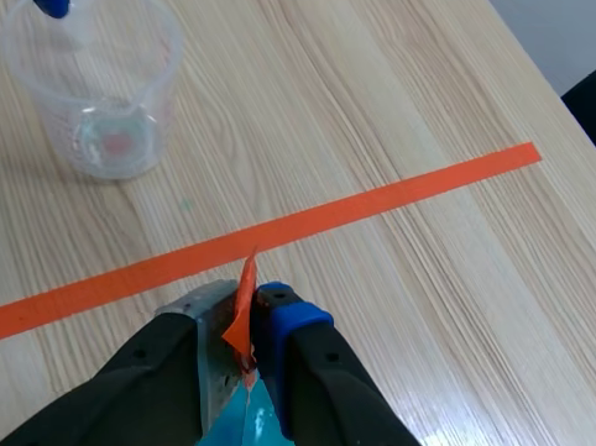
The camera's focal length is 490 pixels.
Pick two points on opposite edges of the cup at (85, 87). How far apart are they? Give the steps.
Real size ≈ 7.3 cm
Opposite edges: (26, 87), (172, 87)
Size in pixels = 172 − 26 = 146 px
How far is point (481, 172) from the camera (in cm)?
40.4
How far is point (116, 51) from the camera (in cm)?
33.8
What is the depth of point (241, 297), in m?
0.115
